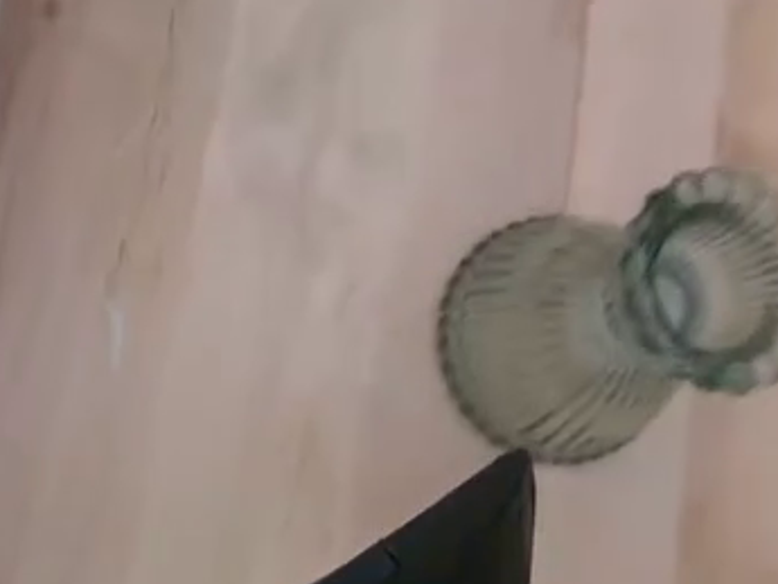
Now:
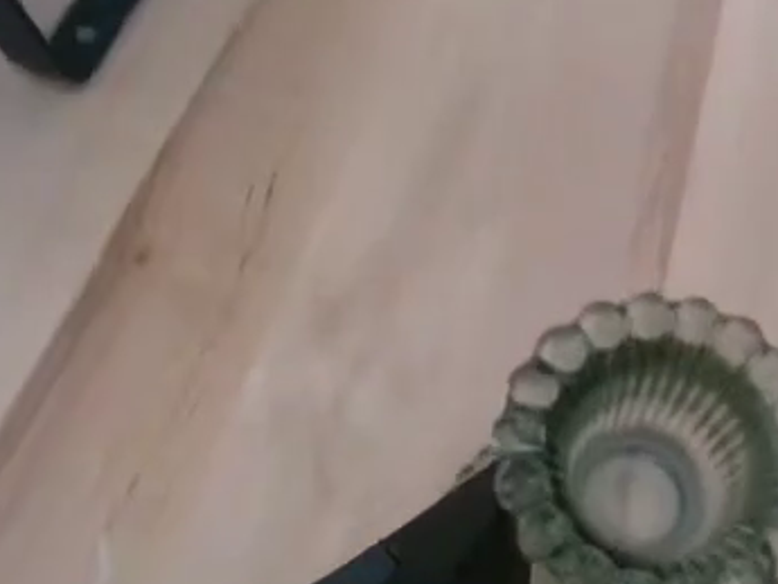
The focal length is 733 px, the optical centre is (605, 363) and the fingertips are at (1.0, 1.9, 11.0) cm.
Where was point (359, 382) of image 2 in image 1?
[321, 155]
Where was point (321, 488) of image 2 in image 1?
[305, 253]
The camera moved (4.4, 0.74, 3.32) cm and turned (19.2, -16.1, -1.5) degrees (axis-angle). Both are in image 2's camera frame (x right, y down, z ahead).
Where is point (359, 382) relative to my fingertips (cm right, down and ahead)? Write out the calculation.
In image 1: (321, 155)
Lens distortion: small
Without the rotation = (321, 155) rotated by (-19.2, 16.1, 1.5) degrees = (549, 408)
Parallax in x = 549 - 359 = 190 px
Pixels from centre = 549 - 605 = -56 px
Depth = (focal length * move right - pixels from centre * move ahead) / parallax = (733 * 4.4 - (-56) * 3.32) / 190 = (3225.2 - (-185.92)) / 190 = 3411.12 / 190 = 18.0 cm
Right of the camera = (x - centre x) * depth / focal length = (359 - 605) * 18.0 / 733 = -6.0 cm
Down from the camera = (y - centre y) * depth / focal length = (382 - 363) * 18.0 / 733 = 0.5 cm
From the fingertips = (right, down, depth) - fingertips = (-6.0, 0.5, 18.0) - (1.0, 1.9, 11.0) = (-7.0, -1.4, 7.0) cm
Would closing now pinch that exact spot? no
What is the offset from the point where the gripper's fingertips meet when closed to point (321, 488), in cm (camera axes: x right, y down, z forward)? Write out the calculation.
In image 1: (305, 253)
Lens distortion: small
Without the rotation = (305, 253) rotated by (-19.2, 16.1, 1.5) degrees = (526, 497)
Parallax in x = 526 - 321 = 205 px
Pixels from centre = 526 - 605 = -79 px
Depth = (focal length * move right - pixels from centre * move ahead) / parallax = (733 * 4.4 - (-79) * 3.32) / 205 = (3225.2 - (-262.28)) / 205 = 3487.48 / 205 = 17.0 cm
Right of the camera = (x - centre x) * depth / focal length = (321 - 605) * 17.0 / 733 = -6.6 cm
Down from the camera = (y - centre y) * depth / focal length = (488 - 363) * 17.0 / 733 = 2.9 cm
From the fingertips = (right, down, depth) - fingertips = (-6.6, 2.9, 17.0) - (1.0, 1.9, 11.0) = (-7.6, 1.0, 6.0) cm
Would closing now pinch that exact spot? no
